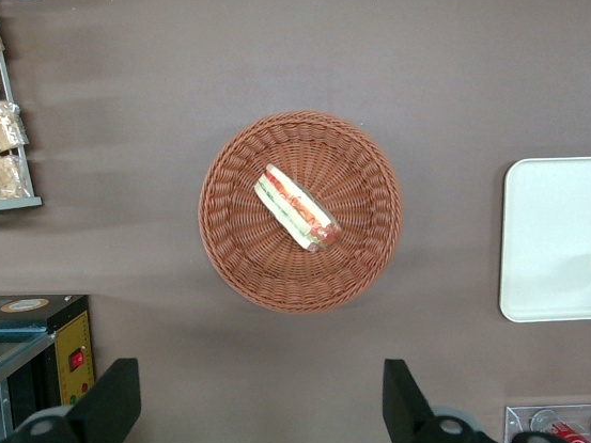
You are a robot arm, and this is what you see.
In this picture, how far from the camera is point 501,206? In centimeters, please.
roughly 62.7 centimeters
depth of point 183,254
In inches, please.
roughly 24.9 inches
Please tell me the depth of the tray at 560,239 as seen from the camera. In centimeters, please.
roughly 63.2 centimeters
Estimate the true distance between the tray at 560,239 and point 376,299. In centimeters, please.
roughly 29.6 centimeters
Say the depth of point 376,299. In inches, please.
roughly 25.4 inches
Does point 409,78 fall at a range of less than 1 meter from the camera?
yes
